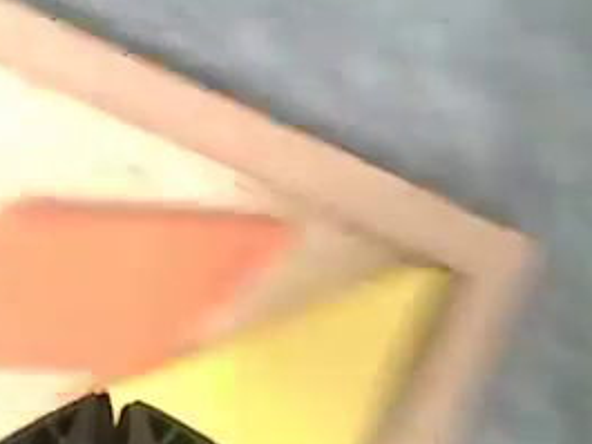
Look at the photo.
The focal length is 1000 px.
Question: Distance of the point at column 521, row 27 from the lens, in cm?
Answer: 18.2

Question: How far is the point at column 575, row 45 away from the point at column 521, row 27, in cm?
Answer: 1.0

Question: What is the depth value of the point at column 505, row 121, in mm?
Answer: 183

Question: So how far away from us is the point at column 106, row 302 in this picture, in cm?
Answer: 16.7

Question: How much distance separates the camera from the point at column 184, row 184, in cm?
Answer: 16.9

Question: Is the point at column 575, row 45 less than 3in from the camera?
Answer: No

